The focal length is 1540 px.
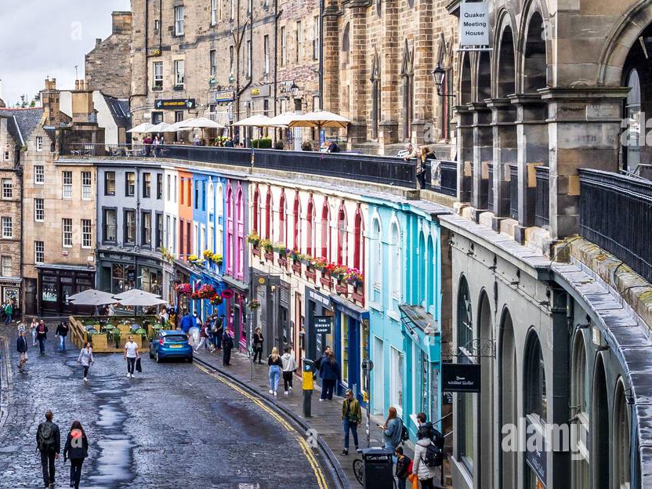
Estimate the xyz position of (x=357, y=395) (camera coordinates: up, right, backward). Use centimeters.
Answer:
(-428, 90, -4347)

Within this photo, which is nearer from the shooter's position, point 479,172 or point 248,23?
point 479,172

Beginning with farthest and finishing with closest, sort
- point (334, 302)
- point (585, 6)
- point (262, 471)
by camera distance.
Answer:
point (334, 302) > point (262, 471) > point (585, 6)

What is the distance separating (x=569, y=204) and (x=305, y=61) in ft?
148

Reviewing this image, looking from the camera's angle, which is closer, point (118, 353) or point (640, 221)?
point (640, 221)

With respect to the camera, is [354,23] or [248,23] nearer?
[354,23]

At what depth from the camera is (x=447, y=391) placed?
2735 cm

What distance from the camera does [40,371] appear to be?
5578cm

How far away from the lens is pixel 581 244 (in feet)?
62.5

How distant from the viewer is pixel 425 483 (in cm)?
2907

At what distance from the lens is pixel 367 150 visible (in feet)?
181

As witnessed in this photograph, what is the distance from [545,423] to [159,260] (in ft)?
195

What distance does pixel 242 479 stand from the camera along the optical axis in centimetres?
3134

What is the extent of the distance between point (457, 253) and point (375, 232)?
10882 millimetres

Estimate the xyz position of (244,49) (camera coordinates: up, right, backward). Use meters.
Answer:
(9.93, -4.14, -78.47)

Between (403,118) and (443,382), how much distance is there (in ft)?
88.1

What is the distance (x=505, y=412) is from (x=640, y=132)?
20.2 feet

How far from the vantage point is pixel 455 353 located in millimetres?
31115

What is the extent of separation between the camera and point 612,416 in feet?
53.9

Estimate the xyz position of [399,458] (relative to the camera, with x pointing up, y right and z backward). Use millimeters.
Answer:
(-4101, 1408, -29429)

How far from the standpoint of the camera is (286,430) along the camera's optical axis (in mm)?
38540

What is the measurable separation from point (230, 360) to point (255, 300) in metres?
3.33

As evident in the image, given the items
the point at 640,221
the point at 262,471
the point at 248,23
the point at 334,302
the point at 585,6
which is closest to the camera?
the point at 640,221
